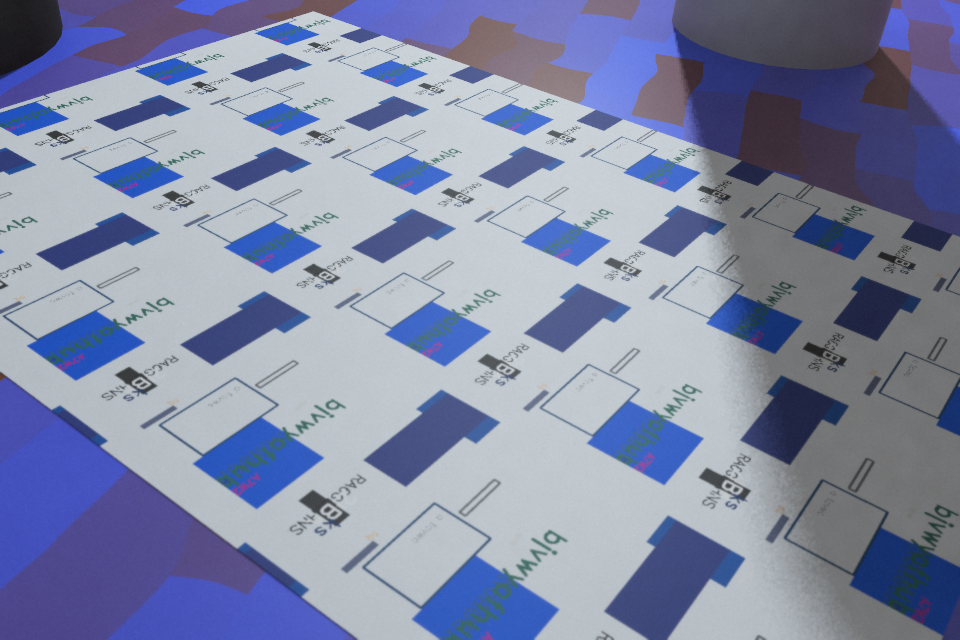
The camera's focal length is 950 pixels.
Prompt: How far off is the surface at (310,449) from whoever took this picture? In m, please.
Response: around 0.188 m

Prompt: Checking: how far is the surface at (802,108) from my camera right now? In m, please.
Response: around 0.345 m

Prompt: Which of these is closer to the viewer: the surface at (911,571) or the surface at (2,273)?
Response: the surface at (911,571)

